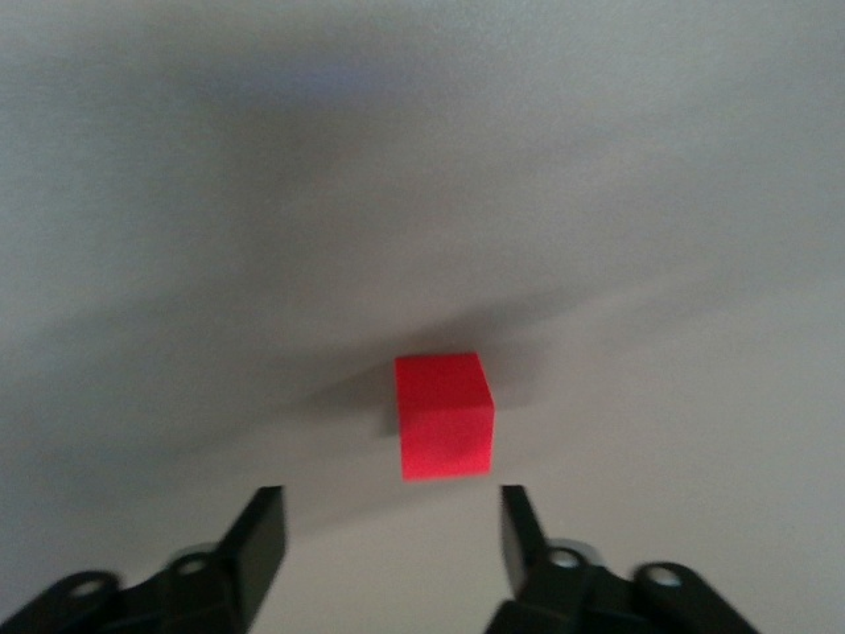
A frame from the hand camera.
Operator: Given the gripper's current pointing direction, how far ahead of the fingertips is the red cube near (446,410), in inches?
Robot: 0.8 in
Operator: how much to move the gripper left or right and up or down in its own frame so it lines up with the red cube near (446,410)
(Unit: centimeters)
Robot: right: 1.8 cm, up: 2.5 cm
